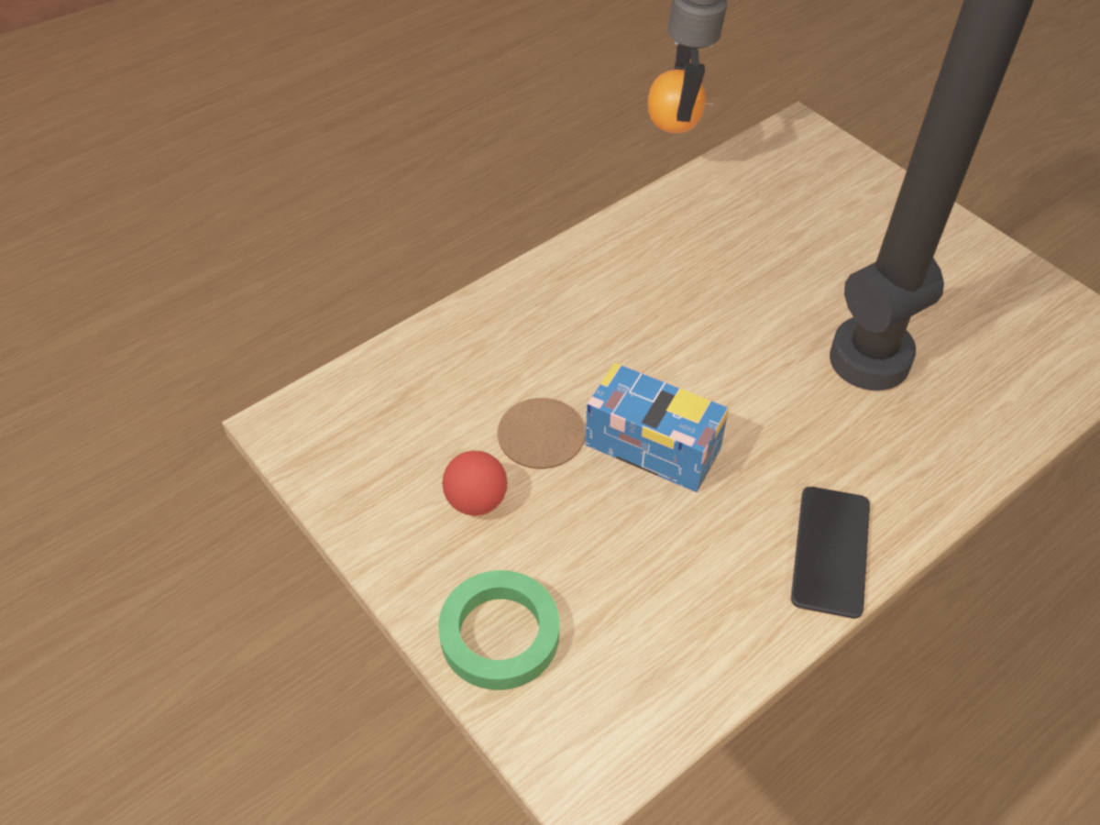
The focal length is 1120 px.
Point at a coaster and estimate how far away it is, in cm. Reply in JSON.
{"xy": [541, 433], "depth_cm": 121.9}
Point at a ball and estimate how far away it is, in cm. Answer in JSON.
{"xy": [475, 483], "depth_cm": 110.9}
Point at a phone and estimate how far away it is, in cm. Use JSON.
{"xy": [831, 553], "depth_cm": 111.9}
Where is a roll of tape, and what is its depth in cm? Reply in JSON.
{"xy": [502, 668], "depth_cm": 102.5}
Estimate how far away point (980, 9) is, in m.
0.908
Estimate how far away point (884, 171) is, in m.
1.495
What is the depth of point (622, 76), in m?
3.128
